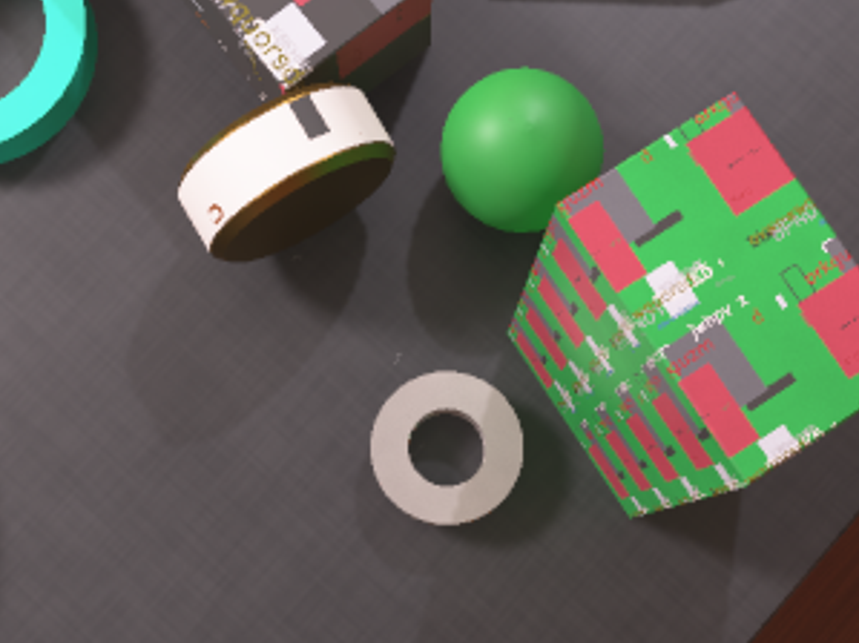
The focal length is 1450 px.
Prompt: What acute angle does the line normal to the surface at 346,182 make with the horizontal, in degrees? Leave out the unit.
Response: 0

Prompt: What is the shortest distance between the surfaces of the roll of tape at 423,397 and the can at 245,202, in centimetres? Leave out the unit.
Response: 8

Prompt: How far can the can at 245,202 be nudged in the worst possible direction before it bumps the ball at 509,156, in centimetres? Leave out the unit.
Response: 2

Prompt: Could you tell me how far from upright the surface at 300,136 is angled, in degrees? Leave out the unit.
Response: 78

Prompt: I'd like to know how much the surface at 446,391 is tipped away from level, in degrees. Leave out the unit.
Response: 1

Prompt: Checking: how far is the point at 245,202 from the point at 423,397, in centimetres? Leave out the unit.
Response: 11

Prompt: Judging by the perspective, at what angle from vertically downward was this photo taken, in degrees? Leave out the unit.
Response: 10

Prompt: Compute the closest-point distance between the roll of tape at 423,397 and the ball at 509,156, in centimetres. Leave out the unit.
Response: 6

